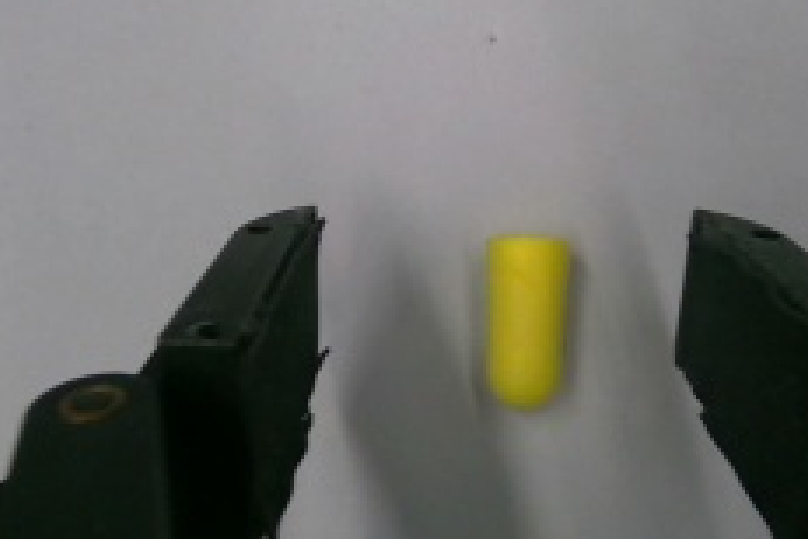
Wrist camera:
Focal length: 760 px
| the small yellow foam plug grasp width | 1.1 cm. |
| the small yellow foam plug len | 2.4 cm. |
